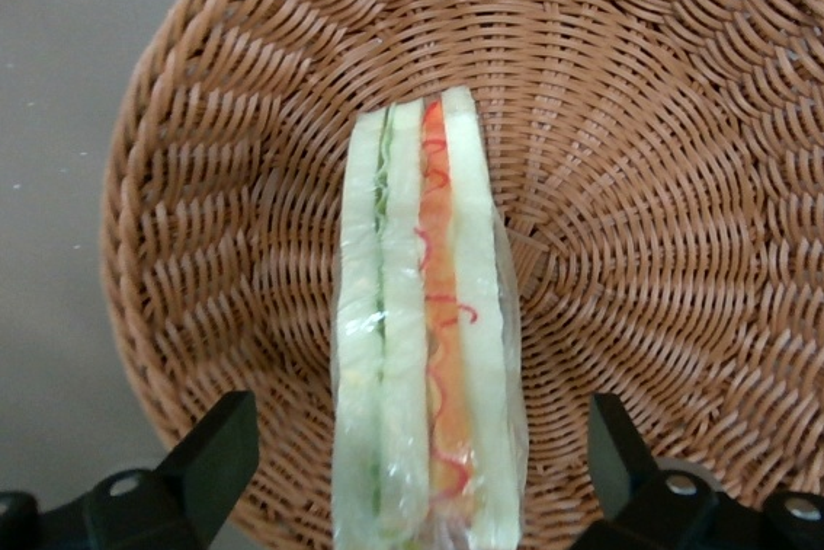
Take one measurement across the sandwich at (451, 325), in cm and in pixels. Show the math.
True size ≈ 5.3 cm
Edge pixels: (334, 325), (518, 325)
Size in pixels = 518 − 334 = 184 px
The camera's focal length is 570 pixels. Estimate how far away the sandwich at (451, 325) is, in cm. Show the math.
Distance from the camera = focal length × true size / size in pixels = 570 × 5.3 / 184 = 16.4 cm
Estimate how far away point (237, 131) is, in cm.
21.7
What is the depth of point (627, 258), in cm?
23.5
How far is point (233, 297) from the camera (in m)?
0.239
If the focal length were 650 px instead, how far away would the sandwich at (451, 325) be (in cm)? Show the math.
Distance from the camera = focal length × true size / size in pixels = 650 × 5.3 / 184 = 18.7 cm
